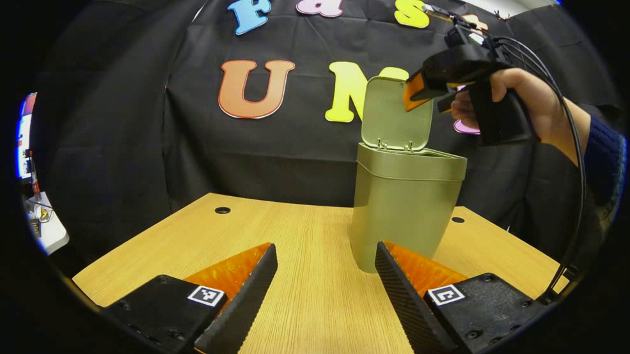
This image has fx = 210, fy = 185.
Prompt: What distance is the wooden table near (178, 241) from the camera at? No need to be exact. Tell me briefly.
Response: Roughly 38 centimeters.

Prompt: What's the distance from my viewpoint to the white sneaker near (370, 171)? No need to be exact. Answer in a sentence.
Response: This image doesn't seem to have a white sneaker in it.

